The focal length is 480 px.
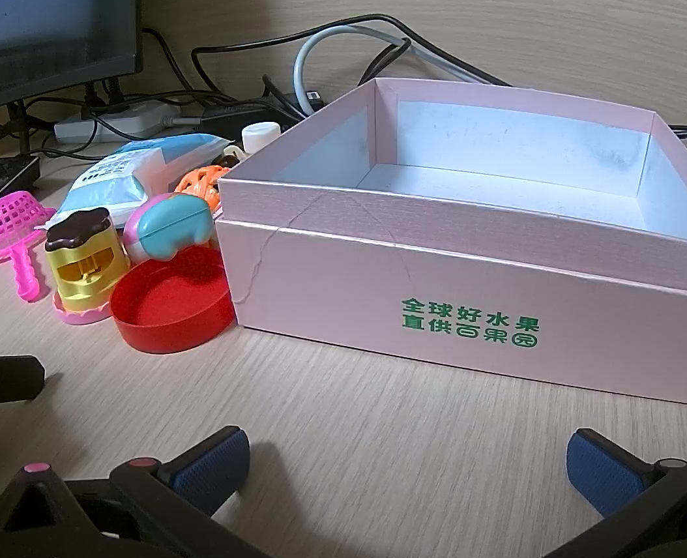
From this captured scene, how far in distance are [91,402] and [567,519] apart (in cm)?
16.4

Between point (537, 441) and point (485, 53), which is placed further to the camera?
point (485, 53)

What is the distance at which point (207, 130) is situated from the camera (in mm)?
399

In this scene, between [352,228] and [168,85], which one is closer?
[352,228]

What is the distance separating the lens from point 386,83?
304 mm

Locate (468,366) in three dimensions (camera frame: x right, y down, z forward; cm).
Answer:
(4.2, 2.9, 16.4)

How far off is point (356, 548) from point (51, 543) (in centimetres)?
8.1

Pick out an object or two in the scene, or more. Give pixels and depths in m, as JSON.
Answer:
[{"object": "pink box", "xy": [486, 294], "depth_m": 0.150}]

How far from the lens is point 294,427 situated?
0.151 m

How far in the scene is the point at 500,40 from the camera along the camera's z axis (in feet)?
1.156

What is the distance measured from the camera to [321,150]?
241 mm

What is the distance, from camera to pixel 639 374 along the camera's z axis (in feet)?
0.473

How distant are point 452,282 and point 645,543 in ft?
0.335

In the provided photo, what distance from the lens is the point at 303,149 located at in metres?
0.224

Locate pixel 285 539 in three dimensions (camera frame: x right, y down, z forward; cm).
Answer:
(-1.7, 6.8, 11.7)

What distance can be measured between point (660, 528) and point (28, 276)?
0.299 meters

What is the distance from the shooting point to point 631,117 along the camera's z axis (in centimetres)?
25.3

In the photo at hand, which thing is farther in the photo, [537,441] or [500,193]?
[500,193]
